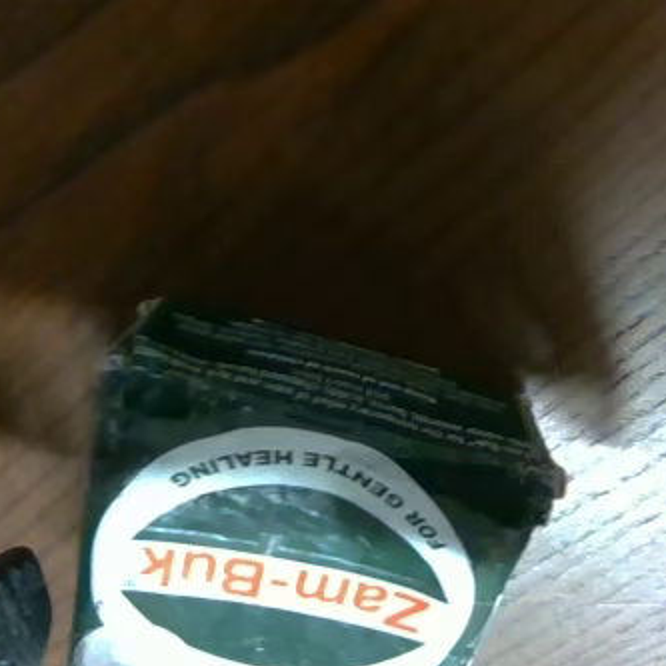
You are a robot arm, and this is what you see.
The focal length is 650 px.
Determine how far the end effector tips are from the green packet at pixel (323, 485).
approx. 19 mm

